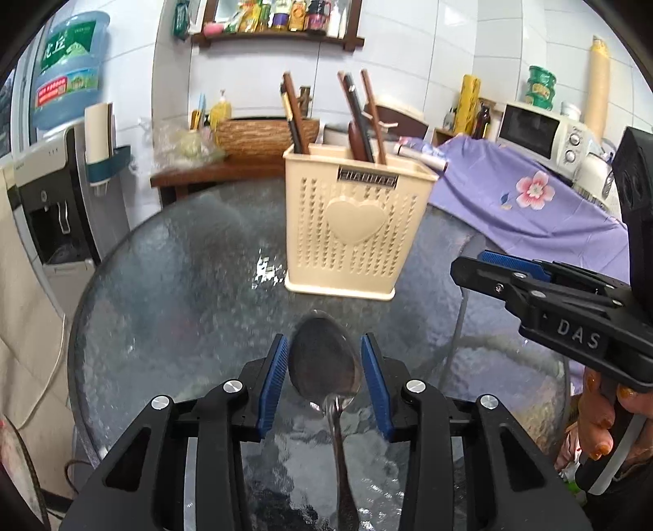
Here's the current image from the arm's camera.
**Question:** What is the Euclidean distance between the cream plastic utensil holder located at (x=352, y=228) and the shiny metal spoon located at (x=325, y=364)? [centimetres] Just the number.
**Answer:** 15.0

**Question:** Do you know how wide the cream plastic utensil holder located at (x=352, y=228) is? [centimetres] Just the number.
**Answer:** 12.9

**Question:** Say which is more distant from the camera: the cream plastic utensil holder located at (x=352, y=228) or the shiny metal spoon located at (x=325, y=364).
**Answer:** cream plastic utensil holder

